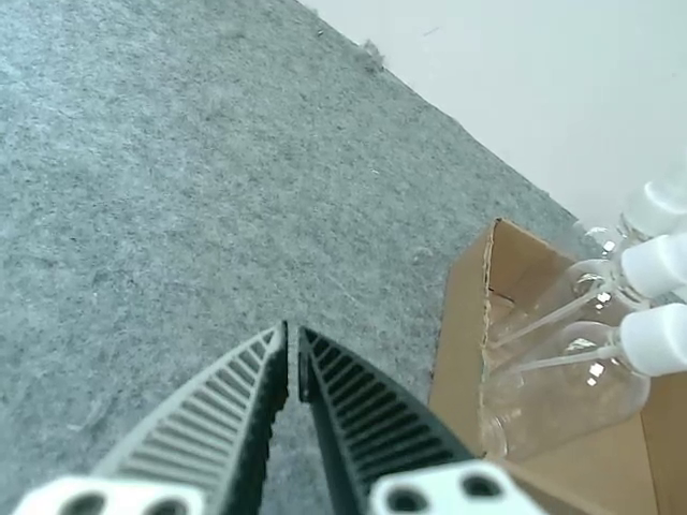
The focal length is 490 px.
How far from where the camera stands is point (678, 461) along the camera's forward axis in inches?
10.94

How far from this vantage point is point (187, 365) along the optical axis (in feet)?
0.662

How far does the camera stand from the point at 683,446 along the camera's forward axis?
0.916 ft

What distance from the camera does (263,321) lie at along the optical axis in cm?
23.3

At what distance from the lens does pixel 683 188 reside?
0.202 metres

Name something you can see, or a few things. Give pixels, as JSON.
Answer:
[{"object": "box", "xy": [473, 310]}]
